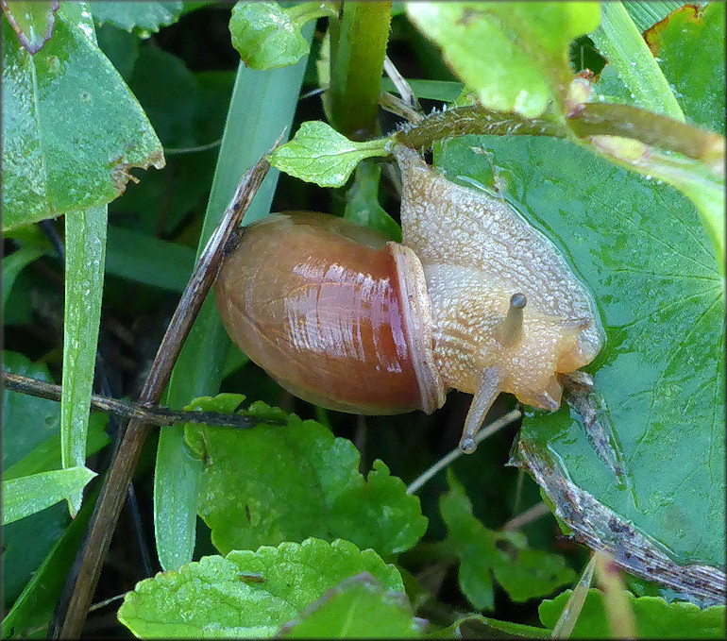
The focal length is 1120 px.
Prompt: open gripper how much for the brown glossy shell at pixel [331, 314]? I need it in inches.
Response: 0.8 inches

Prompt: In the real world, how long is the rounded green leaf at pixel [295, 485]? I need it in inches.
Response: 1.0 inches

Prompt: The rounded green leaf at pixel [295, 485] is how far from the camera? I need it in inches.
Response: 4.8 inches

